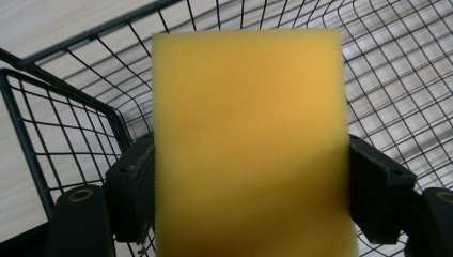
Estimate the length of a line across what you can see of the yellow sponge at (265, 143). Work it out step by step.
True size ≈ 6.0 cm
Endpoints: (156, 146), (348, 142)
Size in the image = √((348 − 156)² + (146 − 142)²) = 192 px
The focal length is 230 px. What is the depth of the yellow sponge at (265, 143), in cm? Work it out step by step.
Depth = focal length × true size ÷ size in the image = 230 × 6.0 ÷ 192 = 7.2 cm
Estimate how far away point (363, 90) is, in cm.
16.0
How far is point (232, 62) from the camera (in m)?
0.07
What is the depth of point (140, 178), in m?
0.07
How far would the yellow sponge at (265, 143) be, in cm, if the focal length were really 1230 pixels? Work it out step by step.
Depth = focal length × true size ÷ size in the image = 1230 × 6.0 ÷ 192 = 38.4 cm
